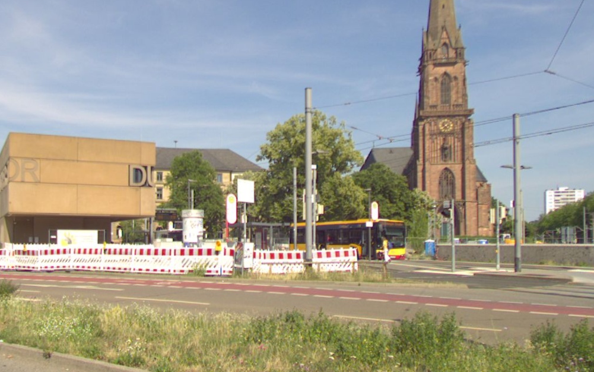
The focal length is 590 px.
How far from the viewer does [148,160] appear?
37.3 m

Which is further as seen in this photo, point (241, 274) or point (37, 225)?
point (37, 225)

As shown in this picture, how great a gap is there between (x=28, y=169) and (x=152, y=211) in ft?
26.4

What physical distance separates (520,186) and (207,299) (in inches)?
769

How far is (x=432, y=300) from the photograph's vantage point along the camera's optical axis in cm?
1503

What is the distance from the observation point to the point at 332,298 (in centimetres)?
1510

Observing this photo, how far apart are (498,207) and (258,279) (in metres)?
16.5

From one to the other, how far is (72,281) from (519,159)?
817 inches

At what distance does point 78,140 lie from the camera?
35040mm

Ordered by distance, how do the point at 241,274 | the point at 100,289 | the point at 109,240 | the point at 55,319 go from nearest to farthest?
the point at 55,319
the point at 100,289
the point at 241,274
the point at 109,240

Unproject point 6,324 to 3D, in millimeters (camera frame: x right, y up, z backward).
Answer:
(-4584, -2119, -8685)

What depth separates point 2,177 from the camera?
37.4 metres

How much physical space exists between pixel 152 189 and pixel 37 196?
726 cm

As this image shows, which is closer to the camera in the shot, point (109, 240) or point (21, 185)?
point (21, 185)

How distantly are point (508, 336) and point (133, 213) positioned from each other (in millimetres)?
29957

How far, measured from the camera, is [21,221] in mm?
36154

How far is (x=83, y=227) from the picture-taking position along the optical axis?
1513 inches

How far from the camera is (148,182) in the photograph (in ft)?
122

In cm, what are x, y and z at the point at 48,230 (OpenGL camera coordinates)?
(-1628, -283, -3688)

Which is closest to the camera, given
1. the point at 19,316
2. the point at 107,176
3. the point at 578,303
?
the point at 19,316

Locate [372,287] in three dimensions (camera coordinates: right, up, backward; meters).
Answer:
(2.29, -3.05, -18.82)

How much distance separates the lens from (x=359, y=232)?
4499 cm

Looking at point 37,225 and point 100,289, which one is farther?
point 37,225
